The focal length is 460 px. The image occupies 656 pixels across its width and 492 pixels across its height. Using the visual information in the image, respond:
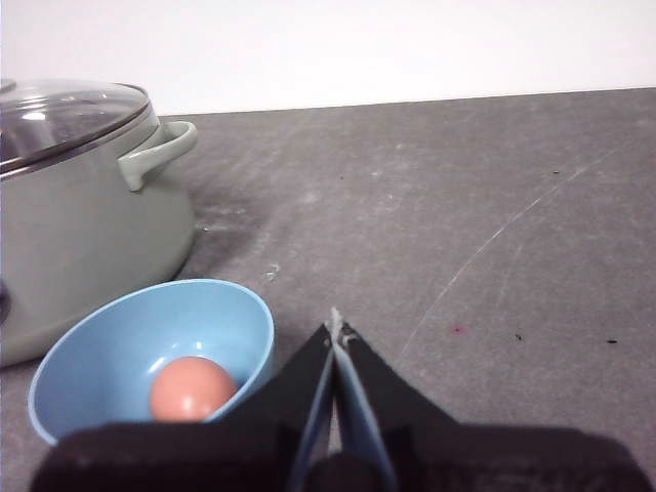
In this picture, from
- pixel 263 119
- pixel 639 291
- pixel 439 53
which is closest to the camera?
pixel 639 291

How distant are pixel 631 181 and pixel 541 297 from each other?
207mm

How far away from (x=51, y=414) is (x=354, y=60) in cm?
65.5

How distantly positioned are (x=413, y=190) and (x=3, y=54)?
84.3cm

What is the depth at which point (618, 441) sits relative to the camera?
0.746ft

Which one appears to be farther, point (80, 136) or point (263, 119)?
point (263, 119)

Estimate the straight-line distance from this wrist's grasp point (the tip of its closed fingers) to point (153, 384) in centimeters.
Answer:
15.9

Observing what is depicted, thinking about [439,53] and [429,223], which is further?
[439,53]

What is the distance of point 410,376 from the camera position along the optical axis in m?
0.276

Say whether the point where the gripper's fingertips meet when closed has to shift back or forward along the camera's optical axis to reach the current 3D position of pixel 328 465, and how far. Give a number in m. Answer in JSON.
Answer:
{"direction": "back", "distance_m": 0.057}

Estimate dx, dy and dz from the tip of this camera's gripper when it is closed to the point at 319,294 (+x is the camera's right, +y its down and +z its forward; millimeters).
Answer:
(-13, 13, 220)

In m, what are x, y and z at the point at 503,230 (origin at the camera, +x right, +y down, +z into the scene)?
(0.144, -0.012, 0.397)

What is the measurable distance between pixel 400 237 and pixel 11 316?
288 mm

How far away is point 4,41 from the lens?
0.835 metres

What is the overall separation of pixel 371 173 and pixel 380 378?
450 millimetres

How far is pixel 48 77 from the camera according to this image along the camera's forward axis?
2.820ft

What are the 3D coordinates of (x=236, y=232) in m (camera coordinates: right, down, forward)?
(-0.098, -0.012, 0.453)

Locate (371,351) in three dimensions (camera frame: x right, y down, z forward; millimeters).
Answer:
(9, 26, 111)

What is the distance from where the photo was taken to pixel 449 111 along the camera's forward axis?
2.241 feet

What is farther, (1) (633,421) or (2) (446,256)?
(2) (446,256)

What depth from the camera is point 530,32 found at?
66.2 centimetres

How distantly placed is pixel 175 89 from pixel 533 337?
2.457 ft

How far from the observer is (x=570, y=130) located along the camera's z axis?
56.1 cm

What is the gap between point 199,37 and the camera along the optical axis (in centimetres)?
76.3

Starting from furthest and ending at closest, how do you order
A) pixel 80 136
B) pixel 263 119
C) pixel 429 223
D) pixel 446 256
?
pixel 263 119, pixel 429 223, pixel 446 256, pixel 80 136

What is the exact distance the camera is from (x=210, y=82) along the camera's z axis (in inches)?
31.58

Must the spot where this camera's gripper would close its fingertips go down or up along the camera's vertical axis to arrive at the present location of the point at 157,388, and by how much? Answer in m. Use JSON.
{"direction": "down", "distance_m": 0.050}
